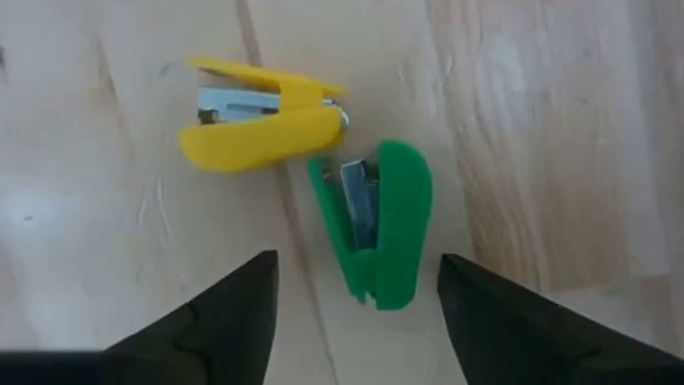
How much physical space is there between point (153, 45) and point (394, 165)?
0.074m

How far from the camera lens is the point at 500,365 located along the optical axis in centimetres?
7.8

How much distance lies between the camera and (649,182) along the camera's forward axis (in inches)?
4.01

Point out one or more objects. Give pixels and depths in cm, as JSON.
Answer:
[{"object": "yellow mini stapler", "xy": [264, 117], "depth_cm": 9.7}]

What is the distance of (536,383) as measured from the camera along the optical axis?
6.8 centimetres

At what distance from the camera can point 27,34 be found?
0.382 ft

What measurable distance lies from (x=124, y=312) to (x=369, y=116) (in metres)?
0.094

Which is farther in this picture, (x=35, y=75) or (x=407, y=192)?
(x=35, y=75)

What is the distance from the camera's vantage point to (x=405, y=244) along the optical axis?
0.323 feet

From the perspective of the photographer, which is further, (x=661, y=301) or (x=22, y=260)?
(x=22, y=260)

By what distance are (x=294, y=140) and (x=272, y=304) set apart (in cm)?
3.8

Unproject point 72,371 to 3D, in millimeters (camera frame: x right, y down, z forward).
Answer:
(-23, 15, 34)

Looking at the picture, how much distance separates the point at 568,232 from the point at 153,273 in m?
0.114

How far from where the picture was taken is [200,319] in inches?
2.64

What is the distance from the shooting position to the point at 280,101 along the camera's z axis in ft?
0.331

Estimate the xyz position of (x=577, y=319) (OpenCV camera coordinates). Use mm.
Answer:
(40, 22, 72)

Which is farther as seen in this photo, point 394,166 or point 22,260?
point 22,260

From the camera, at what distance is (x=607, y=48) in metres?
0.099
